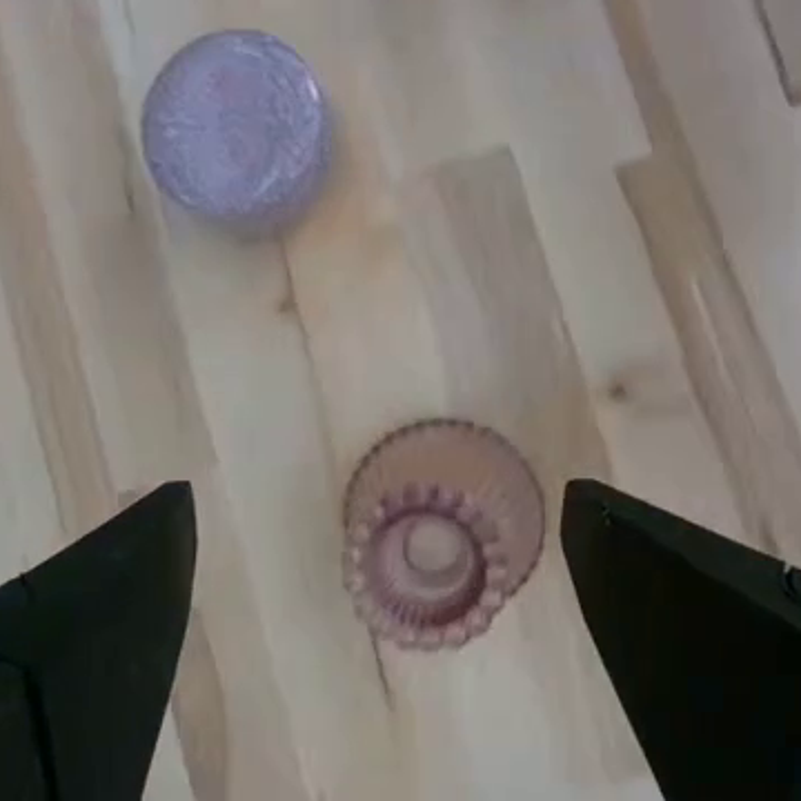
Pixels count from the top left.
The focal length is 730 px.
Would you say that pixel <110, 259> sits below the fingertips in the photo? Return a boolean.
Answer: False.
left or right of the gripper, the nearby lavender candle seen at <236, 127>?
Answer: My answer: left.
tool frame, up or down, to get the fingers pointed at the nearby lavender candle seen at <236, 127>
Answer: It's up in the gripper's frame.
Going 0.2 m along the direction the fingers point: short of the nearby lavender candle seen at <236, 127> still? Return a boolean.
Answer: false
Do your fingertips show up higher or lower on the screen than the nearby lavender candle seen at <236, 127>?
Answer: The fingertips are lower in the frame.
